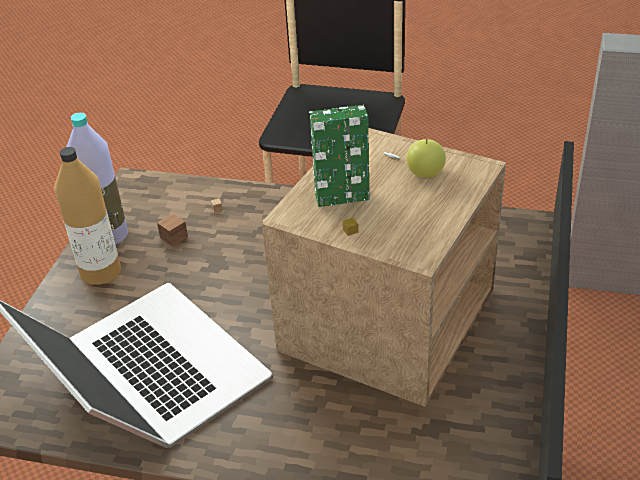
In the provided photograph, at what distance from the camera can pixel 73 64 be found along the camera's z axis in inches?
176.75

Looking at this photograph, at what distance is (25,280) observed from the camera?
3.25 m

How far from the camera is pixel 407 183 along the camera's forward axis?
62.92 inches

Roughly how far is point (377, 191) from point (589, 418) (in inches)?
55.78

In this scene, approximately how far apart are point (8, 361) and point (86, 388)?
0.34m

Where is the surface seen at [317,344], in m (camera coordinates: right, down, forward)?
(-0.005, 0.193, 1.655)

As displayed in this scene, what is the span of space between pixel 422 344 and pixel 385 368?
116 millimetres

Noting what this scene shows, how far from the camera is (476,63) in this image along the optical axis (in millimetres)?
4300

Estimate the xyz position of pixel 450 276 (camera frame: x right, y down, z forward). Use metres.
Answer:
(0.237, 0.066, 1.629)

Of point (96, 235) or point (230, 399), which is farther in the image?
point (96, 235)

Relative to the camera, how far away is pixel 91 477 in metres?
2.58

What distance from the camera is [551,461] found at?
1291 mm

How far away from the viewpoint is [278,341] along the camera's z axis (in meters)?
1.71

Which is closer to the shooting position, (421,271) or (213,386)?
(421,271)

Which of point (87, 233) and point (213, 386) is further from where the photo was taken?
point (87, 233)

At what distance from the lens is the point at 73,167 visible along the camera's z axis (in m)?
1.74

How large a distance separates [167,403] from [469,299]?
2.052 ft
